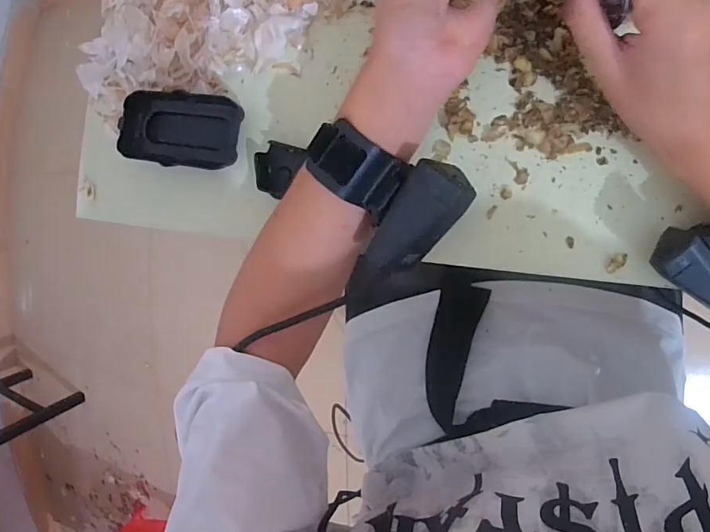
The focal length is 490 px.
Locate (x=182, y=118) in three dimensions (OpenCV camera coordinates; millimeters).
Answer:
(-138, -108, 345)

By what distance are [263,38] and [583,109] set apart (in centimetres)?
23.1

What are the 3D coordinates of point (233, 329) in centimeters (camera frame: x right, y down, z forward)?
(-8.3, 4.2, 31.6)

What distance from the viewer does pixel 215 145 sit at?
13.38 inches

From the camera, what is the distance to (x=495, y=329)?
0.44 meters

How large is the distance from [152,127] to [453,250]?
0.842 feet

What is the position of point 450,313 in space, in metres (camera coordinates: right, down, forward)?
(0.089, 0.045, 0.451)

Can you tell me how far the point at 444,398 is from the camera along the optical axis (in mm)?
405

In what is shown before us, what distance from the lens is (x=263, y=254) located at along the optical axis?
301 mm

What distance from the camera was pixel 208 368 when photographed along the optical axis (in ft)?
1.02

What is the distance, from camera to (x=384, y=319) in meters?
0.50

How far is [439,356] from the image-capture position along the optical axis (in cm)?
43.2

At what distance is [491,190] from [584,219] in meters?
0.06

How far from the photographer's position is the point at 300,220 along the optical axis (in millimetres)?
282

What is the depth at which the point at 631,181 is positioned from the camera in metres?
0.27
